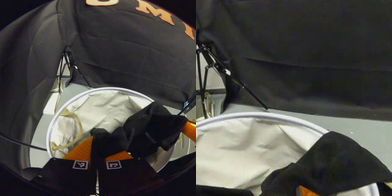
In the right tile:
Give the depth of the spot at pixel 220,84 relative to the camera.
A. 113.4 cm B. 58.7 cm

A

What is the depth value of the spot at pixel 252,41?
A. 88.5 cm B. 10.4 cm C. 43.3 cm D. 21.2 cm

A

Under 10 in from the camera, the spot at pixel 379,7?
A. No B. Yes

A

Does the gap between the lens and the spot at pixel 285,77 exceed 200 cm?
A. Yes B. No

B

